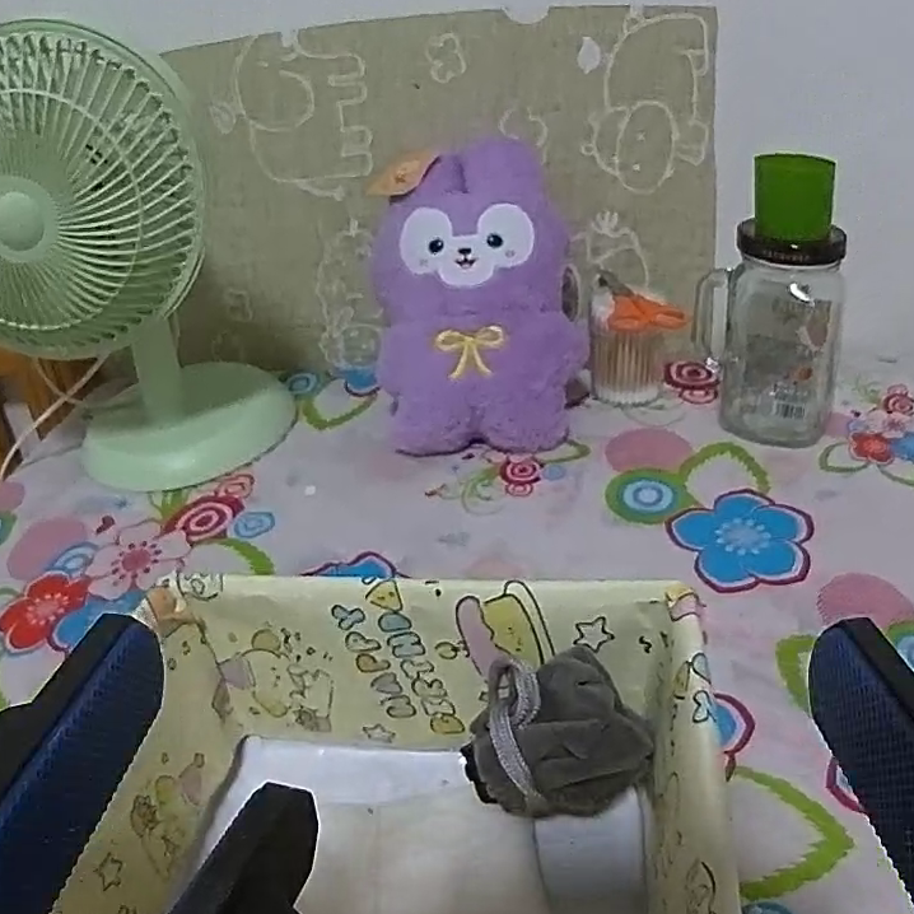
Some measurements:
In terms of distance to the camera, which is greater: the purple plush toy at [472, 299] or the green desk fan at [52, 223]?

the purple plush toy

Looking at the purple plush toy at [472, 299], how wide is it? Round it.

13 centimetres

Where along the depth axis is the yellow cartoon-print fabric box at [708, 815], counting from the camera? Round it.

18 centimetres

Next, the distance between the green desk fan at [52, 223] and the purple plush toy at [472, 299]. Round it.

27 centimetres

